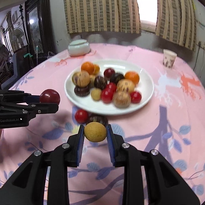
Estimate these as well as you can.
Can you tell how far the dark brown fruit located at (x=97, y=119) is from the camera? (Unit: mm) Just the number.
190
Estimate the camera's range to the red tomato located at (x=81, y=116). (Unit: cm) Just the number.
19.2
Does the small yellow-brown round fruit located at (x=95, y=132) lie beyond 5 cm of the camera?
Yes.
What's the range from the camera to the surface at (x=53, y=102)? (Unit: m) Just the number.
0.158
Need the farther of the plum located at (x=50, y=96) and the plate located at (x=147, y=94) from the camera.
plate
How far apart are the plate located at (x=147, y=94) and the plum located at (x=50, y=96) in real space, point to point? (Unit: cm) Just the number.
22.1
